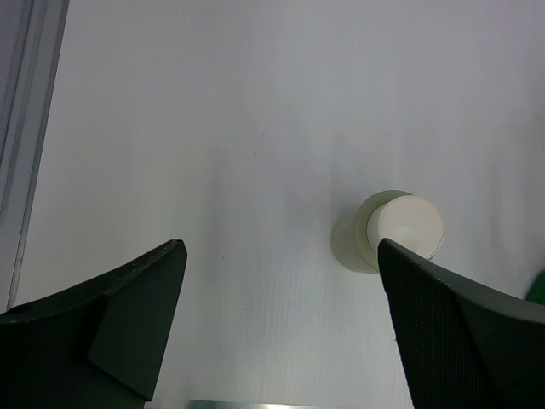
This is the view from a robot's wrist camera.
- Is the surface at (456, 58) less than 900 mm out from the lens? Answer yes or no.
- yes
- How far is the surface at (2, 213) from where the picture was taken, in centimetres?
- 39.4 cm
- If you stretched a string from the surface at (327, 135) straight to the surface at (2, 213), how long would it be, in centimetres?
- 40.2 cm
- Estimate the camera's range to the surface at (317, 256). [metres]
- 0.380 m
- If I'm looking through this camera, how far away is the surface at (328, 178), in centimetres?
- 39.6 cm
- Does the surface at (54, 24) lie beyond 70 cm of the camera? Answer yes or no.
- no
